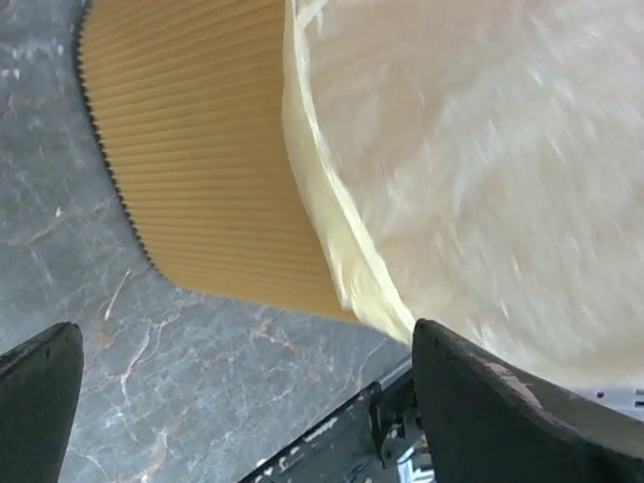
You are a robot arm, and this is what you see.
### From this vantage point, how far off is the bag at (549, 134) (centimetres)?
I'd say 19.4 cm.

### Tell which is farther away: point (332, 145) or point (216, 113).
It would be point (216, 113).

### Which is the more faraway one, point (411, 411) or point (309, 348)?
Point (411, 411) is deeper.

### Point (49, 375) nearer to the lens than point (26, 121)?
Yes.

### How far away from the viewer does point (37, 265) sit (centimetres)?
29.2 cm.

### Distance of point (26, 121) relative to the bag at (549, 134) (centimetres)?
Estimated: 24.6 cm.

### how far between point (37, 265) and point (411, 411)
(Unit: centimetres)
41.1 cm

